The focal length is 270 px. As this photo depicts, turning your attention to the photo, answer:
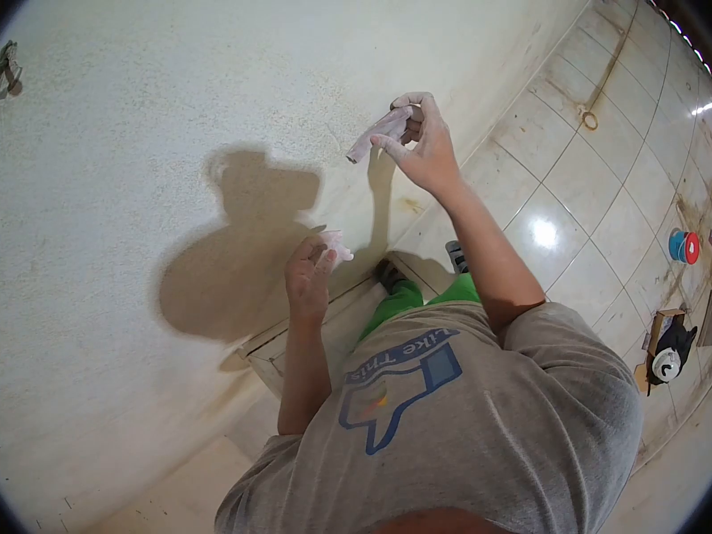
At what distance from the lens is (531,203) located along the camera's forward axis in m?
1.11

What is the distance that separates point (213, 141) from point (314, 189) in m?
0.19

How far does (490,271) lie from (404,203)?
0.59 metres

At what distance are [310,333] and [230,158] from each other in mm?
247

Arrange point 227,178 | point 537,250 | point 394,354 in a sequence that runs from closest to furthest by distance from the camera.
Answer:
point 227,178 < point 394,354 < point 537,250

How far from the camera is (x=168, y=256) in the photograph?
203 mm

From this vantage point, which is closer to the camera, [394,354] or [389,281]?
[394,354]

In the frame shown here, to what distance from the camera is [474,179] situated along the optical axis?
3.856 feet

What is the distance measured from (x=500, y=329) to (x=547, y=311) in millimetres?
79

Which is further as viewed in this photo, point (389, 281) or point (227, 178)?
point (389, 281)

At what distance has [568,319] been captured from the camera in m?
0.28

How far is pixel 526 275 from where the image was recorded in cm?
33.8

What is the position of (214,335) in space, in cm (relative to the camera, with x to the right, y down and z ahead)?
(-23.7, 11.6, 40.7)

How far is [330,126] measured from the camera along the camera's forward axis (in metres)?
0.27

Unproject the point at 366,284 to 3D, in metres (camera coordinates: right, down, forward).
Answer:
(0.050, 0.084, 1.315)

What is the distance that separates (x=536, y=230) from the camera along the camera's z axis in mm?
1119

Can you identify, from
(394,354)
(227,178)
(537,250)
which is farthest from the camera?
(537,250)

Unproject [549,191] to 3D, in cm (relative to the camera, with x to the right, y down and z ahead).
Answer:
(94.2, -36.2, 105.1)

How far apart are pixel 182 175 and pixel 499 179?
4.328 ft

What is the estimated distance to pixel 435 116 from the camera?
281 millimetres

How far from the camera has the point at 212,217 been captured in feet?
0.73

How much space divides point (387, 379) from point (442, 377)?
80 millimetres
